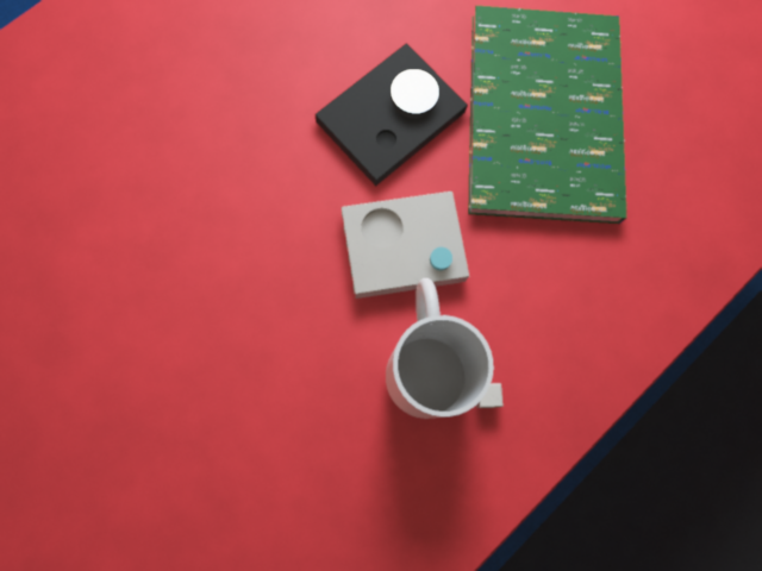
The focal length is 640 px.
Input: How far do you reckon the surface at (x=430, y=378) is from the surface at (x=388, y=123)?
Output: 9.0 inches
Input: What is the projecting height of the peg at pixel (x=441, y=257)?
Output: 0.3 inches
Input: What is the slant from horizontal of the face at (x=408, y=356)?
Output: 0 deg
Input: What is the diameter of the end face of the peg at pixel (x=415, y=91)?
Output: 1.6 inches
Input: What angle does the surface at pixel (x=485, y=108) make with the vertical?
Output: 90 deg
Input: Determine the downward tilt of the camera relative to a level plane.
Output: 77 deg
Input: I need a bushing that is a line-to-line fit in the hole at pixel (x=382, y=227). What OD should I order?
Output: 1.4 inches
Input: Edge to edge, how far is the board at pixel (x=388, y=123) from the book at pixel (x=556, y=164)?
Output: 0.2 inches
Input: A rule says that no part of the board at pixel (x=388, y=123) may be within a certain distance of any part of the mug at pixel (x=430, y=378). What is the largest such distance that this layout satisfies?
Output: 4.3 inches
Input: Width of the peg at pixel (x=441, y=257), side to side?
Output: 0.7 inches
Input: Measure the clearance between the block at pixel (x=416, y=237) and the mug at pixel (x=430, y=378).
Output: 0.6 inches
